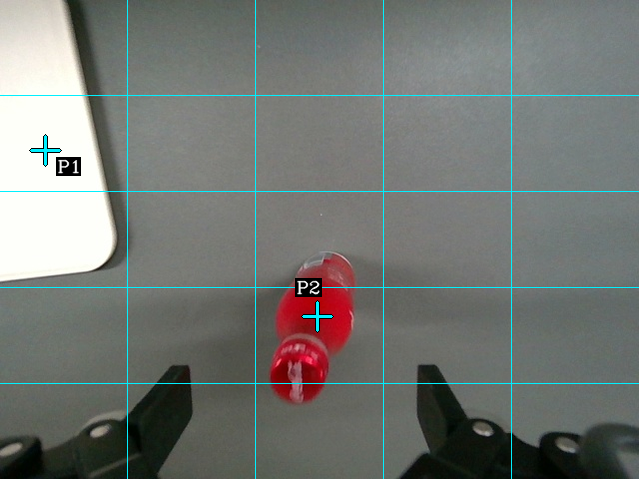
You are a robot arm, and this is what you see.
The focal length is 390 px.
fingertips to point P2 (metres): 0.067
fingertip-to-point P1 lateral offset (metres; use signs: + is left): 0.244
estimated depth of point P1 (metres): 0.345
